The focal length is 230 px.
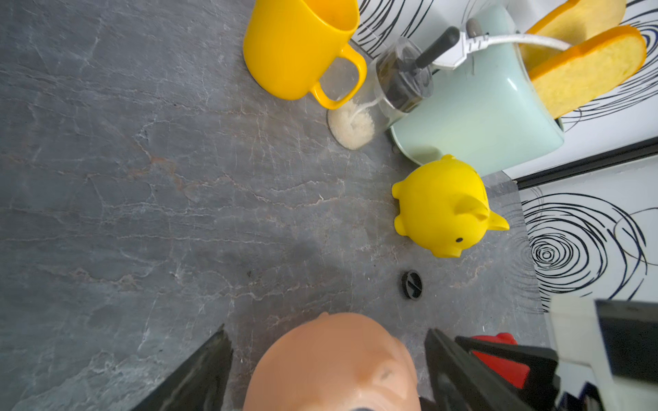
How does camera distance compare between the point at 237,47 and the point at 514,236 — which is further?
the point at 514,236

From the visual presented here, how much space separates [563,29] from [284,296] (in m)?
0.405

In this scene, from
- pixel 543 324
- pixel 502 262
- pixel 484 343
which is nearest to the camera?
pixel 484 343

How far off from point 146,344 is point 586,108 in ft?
2.644

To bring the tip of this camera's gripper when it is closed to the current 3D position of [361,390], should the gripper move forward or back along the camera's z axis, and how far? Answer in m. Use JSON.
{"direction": "forward", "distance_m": 0.019}

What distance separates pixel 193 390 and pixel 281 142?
21.4cm

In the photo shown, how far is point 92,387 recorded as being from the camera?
5.28 inches

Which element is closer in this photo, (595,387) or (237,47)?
(595,387)

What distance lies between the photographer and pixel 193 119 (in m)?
0.201

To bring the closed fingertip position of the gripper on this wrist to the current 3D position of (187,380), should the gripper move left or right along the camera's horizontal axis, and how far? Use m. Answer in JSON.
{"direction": "left", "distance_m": 0.041}

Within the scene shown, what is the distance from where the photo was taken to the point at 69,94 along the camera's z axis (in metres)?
0.158

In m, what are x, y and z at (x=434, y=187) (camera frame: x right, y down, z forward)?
(0.129, -0.023, 0.276)

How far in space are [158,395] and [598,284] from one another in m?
0.872

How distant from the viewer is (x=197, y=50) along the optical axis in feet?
0.713

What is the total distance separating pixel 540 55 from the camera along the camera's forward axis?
0.854 ft

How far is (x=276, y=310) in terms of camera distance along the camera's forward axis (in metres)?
0.204

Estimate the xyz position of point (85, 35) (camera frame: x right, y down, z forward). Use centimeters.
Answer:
(-17.9, -12.0, 17.0)

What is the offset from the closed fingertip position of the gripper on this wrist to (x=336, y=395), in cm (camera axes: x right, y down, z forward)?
(0.4, 3.6, 1.7)

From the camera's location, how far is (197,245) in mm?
181

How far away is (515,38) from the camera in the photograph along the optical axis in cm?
23.1

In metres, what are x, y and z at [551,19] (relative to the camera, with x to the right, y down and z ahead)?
(0.248, -0.195, 0.255)

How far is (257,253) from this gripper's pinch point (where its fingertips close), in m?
0.128

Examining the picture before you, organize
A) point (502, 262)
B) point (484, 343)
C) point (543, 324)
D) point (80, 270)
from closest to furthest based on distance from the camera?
point (80, 270) < point (484, 343) < point (502, 262) < point (543, 324)

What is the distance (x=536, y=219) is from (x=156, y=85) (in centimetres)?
92.2

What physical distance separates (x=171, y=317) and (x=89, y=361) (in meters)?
0.043

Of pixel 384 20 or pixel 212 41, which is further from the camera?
pixel 384 20

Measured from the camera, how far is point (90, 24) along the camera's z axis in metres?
0.174
